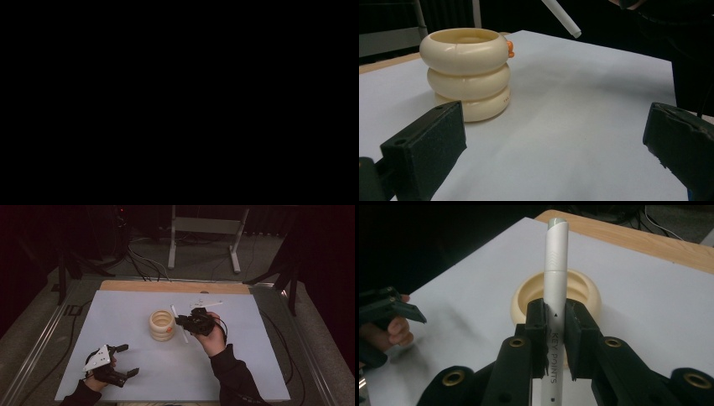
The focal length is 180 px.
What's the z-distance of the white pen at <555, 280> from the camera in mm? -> 83 mm.
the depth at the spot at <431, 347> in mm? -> 314 mm.
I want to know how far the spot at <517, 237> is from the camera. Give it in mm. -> 476 mm.
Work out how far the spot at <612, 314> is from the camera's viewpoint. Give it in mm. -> 282 mm.
